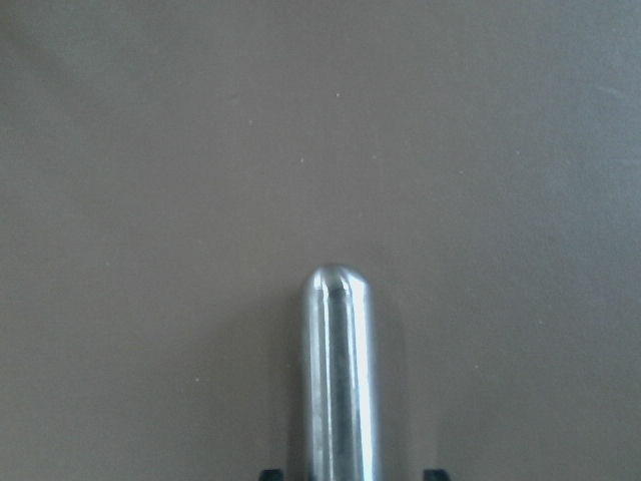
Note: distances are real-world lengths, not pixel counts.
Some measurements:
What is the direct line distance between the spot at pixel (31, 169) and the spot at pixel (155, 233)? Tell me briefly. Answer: About 5.2 cm apart.
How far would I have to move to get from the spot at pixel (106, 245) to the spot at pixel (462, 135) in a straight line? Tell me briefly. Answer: Best guess: 13.6 cm.
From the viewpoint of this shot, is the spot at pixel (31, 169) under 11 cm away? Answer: No
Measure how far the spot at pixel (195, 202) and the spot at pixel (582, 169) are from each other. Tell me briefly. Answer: Somewhere around 14.3 cm.
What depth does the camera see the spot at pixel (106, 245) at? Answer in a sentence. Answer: Its depth is about 16.7 cm.
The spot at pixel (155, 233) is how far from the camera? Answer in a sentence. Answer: I'd estimate 16.8 cm.
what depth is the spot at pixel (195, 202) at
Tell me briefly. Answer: 16.9 cm, roughly.
